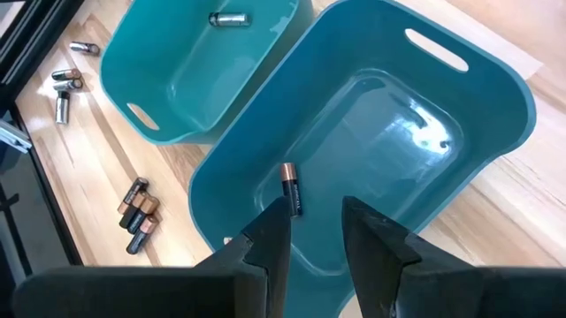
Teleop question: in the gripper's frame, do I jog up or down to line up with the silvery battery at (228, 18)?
up

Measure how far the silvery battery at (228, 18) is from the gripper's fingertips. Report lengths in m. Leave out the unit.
0.284

